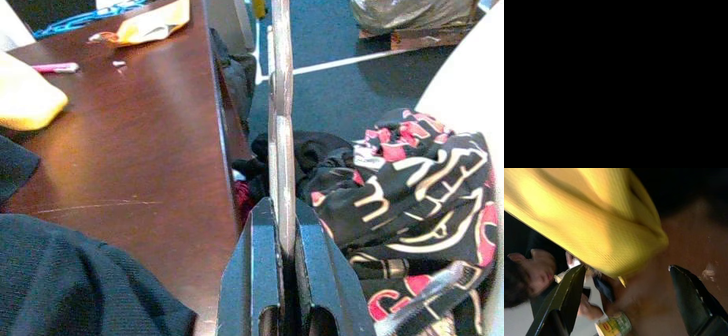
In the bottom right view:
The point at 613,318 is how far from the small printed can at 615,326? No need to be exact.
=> Approx. 3 centimeters
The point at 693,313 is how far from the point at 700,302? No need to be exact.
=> Approx. 1 centimeter
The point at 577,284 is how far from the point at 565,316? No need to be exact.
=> Approx. 2 centimeters
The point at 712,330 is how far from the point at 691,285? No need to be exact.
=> Approx. 2 centimeters
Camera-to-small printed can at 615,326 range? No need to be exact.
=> Approx. 48 centimeters
